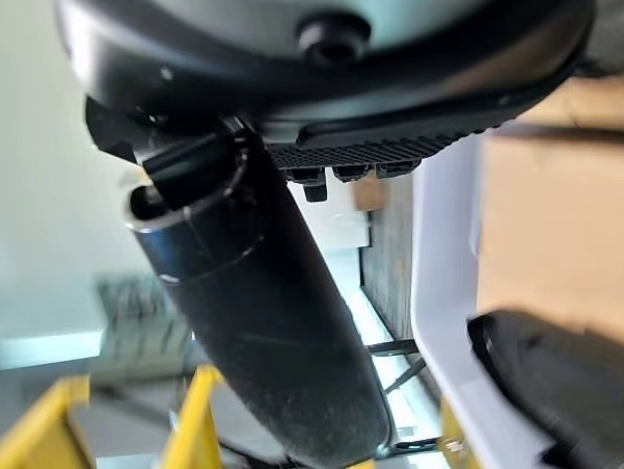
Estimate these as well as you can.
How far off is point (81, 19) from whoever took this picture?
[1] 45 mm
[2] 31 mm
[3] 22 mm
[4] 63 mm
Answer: 1
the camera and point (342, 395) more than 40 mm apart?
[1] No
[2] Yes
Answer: 2
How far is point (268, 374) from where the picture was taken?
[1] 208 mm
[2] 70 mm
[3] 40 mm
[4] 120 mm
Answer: 2
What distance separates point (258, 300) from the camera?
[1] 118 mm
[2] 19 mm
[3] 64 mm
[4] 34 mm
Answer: 3
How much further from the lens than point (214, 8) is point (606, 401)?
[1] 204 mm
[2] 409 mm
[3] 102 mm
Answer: 1
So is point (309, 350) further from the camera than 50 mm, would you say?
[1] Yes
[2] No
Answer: 1
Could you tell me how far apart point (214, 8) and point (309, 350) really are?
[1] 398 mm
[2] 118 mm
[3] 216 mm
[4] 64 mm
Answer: 4
